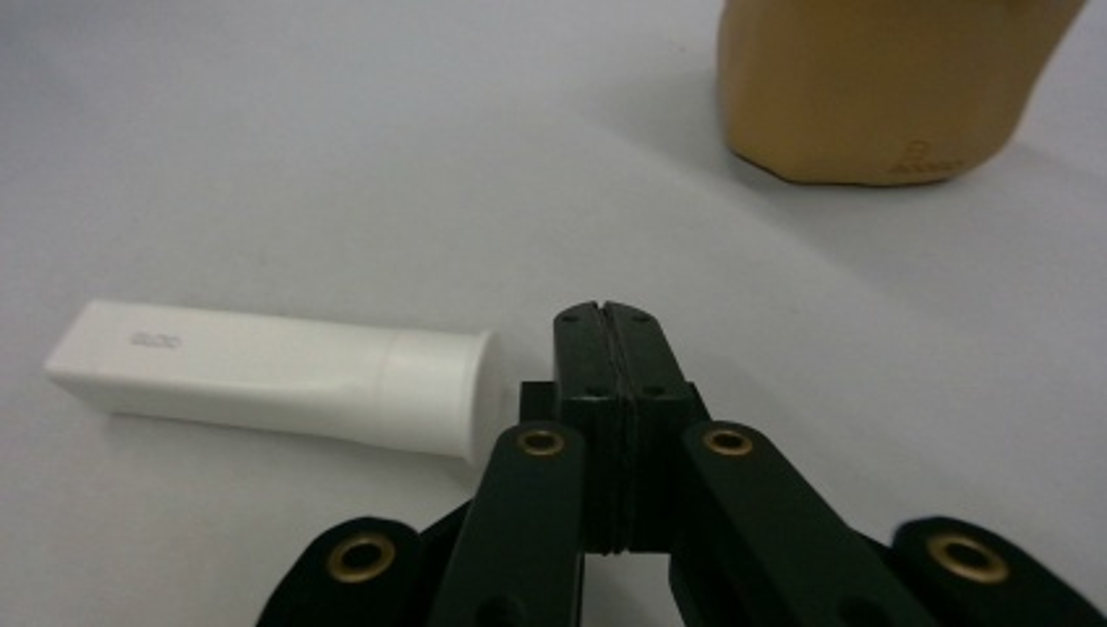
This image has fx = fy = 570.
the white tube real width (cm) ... 2.3
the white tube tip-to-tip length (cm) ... 9.0
